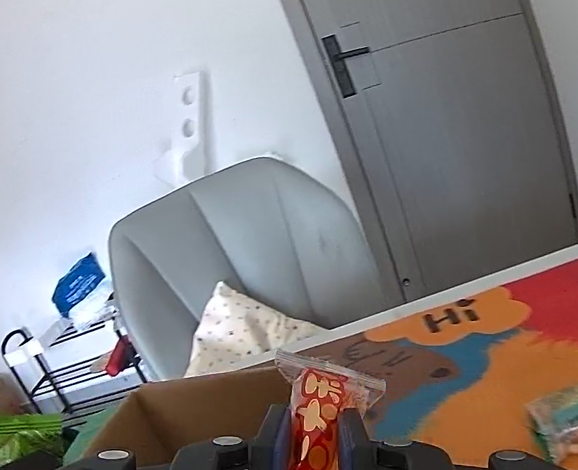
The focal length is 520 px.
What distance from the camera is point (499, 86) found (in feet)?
5.701

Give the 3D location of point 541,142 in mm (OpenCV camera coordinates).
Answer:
(932, -363, 1783)

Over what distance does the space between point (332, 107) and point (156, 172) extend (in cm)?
67.7

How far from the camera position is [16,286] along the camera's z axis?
2.096 meters

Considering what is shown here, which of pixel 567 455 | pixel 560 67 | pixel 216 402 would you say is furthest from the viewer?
pixel 560 67

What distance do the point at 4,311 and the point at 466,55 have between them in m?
2.193

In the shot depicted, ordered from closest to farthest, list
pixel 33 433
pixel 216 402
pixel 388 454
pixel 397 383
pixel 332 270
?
pixel 388 454
pixel 33 433
pixel 216 402
pixel 397 383
pixel 332 270

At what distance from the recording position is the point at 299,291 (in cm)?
96.4

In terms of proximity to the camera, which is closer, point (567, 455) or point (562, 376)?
point (567, 455)

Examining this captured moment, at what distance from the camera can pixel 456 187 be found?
6.081 ft

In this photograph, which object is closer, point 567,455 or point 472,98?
point 567,455

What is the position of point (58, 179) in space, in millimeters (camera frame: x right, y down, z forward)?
(-916, -237, 1946)

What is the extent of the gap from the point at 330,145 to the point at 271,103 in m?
0.257

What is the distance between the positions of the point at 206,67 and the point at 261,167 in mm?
957

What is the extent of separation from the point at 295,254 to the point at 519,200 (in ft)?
4.082

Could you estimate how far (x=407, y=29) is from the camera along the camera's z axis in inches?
67.12

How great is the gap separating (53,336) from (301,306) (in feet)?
4.581

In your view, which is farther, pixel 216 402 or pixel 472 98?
pixel 472 98

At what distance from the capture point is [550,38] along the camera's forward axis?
1574 millimetres

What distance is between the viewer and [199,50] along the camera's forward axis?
69.85 inches

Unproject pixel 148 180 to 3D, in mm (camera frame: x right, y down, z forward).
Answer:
(-526, -209, 1919)

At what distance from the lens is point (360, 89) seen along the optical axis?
1.778 metres

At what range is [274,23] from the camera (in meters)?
1.731
